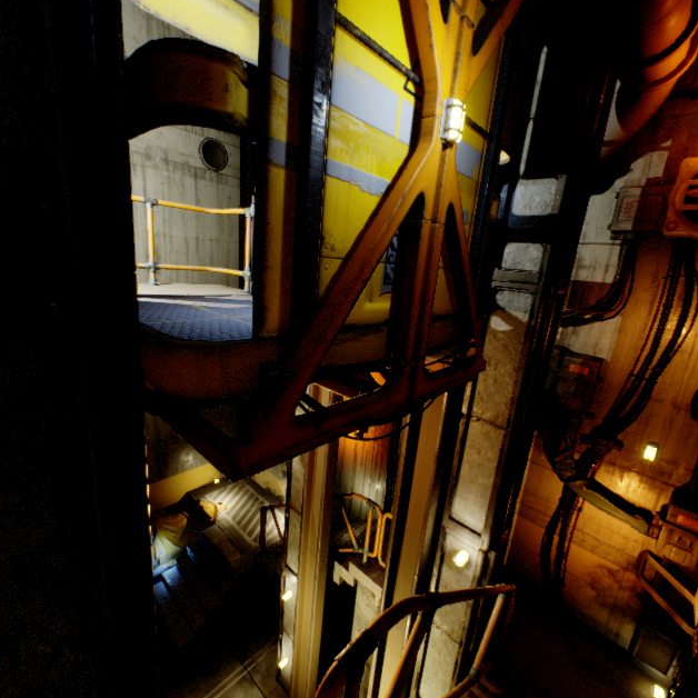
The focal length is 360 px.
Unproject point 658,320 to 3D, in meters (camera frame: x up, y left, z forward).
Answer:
(0.38, -4.18, 4.84)

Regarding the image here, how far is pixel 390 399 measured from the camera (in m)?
2.17

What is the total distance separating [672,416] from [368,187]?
5.53 metres

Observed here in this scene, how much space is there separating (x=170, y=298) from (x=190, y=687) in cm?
875

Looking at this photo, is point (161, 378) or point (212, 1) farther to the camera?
point (212, 1)

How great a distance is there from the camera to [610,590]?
220 inches

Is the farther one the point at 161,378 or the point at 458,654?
the point at 458,654

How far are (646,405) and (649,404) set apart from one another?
4 centimetres

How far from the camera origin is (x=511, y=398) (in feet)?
12.0

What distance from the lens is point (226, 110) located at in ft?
4.10

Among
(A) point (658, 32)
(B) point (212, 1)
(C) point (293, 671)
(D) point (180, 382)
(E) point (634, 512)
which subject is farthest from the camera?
(C) point (293, 671)

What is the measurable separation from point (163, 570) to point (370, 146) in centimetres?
1209

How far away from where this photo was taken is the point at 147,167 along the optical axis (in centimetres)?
888

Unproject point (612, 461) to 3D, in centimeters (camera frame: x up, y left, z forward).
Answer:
(-170, -397, 537)

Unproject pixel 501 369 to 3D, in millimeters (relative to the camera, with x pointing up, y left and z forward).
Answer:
(-217, -1609, 3763)

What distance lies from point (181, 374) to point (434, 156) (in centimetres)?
169

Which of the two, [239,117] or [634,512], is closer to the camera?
[239,117]

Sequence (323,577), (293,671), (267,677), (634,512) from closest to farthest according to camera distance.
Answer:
1. (634,512)
2. (323,577)
3. (293,671)
4. (267,677)

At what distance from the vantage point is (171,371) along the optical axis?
1453mm

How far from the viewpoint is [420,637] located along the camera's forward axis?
2.21m

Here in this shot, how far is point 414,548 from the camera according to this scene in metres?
4.76

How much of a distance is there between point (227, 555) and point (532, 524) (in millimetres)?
7626

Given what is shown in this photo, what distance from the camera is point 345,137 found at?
1.65 metres
